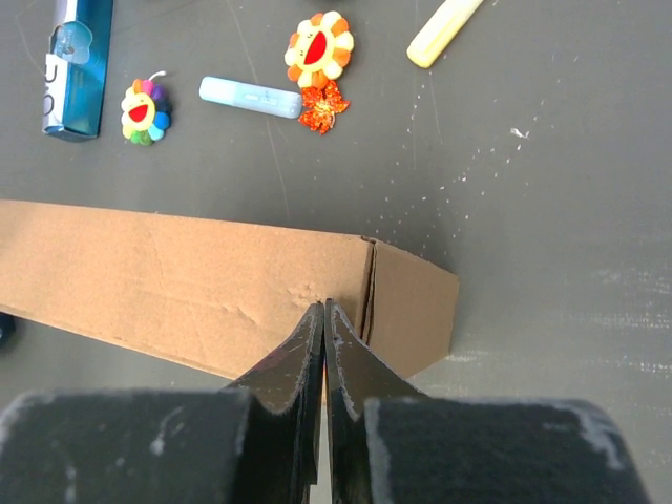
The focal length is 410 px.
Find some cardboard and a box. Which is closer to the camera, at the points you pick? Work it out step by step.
Cardboard: pixel (204, 294), depth: about 17.3 cm
Box: pixel (82, 21), depth: about 49.1 cm
Comparison: 17.3 < 49.1
Closer to the camera: cardboard
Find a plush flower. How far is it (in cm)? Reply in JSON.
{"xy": [322, 42], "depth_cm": 35.3}
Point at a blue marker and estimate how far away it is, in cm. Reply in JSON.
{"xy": [225, 91], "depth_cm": 40.1}
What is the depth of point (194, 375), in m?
0.41
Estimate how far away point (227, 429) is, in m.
0.03
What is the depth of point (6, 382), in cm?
55.8
